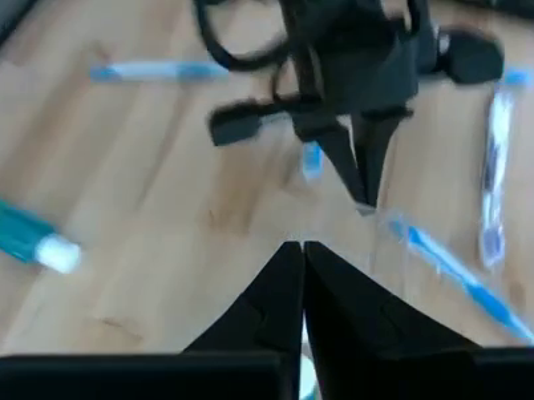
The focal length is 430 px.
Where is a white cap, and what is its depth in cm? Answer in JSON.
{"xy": [56, 251], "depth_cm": 30.2}
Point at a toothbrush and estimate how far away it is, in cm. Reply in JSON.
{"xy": [420, 242], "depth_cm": 34.1}
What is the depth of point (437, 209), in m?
0.359
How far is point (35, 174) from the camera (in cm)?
34.9
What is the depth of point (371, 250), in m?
0.340
